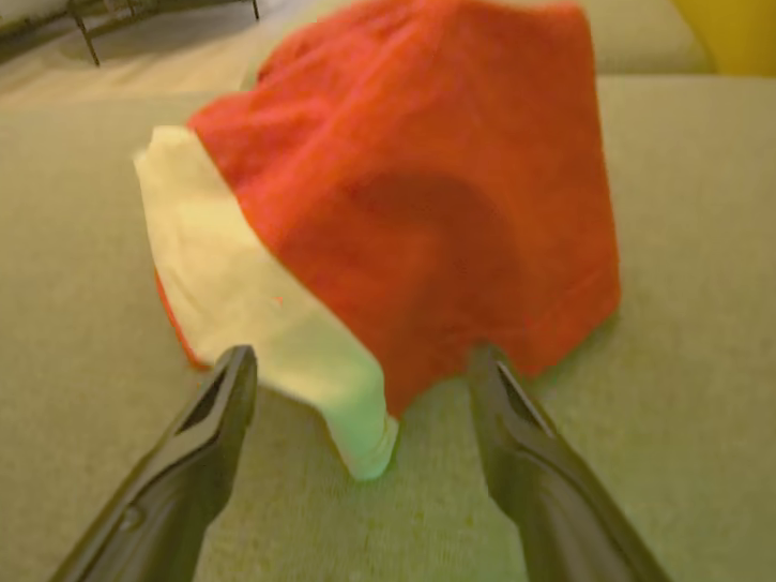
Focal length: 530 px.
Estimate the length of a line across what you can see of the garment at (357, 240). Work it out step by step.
True span: about 14.8 cm
Edges: (186, 349), (595, 90)
Apparent span = sqrt((595 - 186)^2 + (349 - 90)^2) = 484 px
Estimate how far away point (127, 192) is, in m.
0.320
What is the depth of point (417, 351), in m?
0.167
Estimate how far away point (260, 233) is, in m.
0.148
